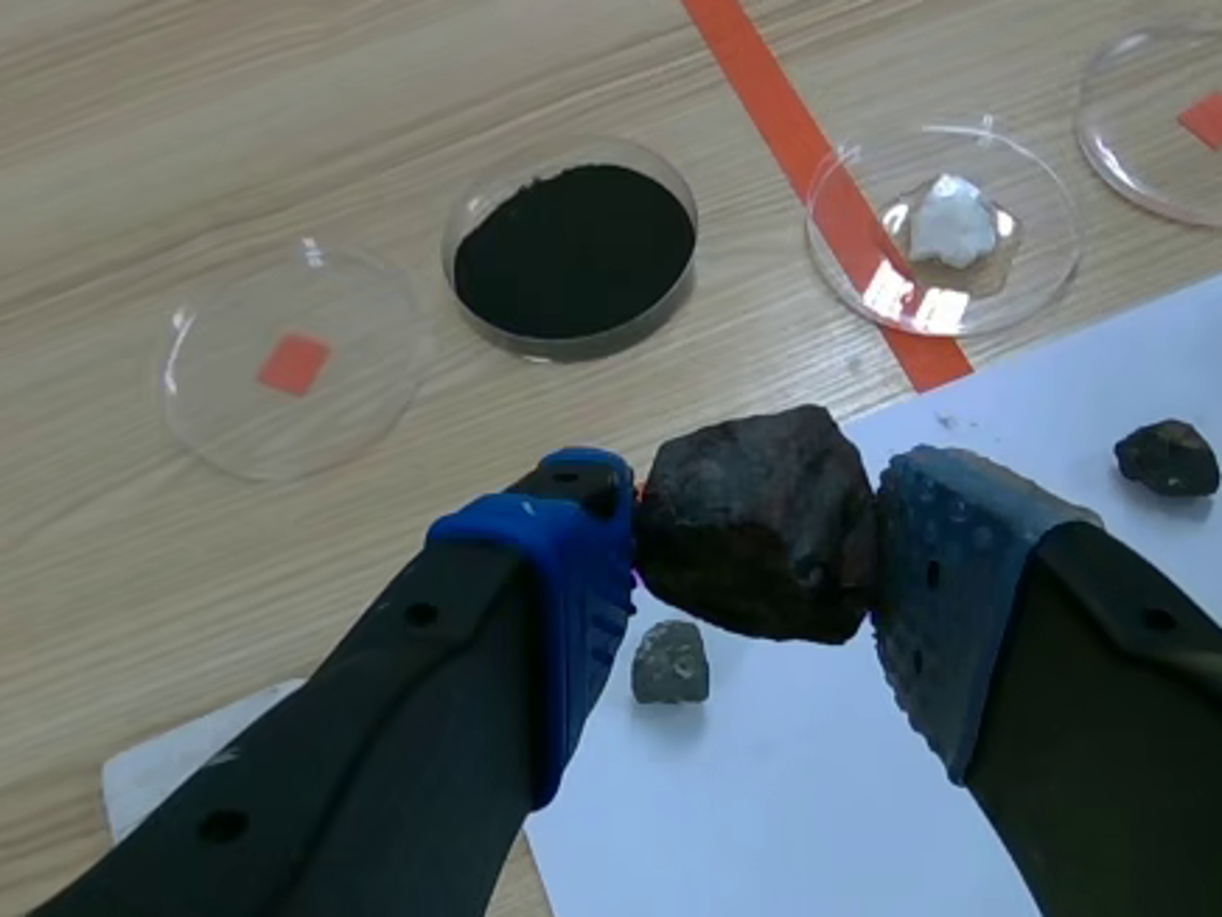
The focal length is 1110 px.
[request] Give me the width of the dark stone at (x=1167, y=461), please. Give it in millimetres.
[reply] 25 millimetres
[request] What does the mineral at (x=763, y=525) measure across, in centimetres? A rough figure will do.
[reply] 3 centimetres
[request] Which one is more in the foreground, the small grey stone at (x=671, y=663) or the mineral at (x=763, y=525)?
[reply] the mineral
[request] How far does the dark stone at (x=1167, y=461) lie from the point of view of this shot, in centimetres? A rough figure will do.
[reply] 31 centimetres
